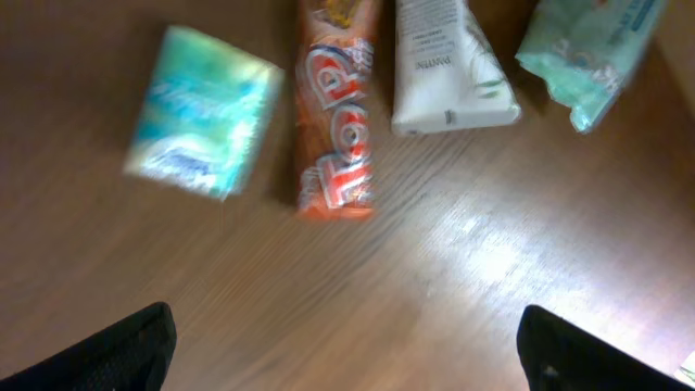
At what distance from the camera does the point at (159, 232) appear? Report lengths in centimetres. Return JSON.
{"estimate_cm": 22.3}
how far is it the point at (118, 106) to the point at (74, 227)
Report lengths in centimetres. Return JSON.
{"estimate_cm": 7.8}
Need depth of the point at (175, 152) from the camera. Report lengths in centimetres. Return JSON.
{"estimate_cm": 18.3}
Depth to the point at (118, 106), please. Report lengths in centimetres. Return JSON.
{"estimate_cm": 20.5}
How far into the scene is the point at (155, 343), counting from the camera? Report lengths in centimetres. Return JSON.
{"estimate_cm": 8.7}
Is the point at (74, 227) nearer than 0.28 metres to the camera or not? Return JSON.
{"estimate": true}
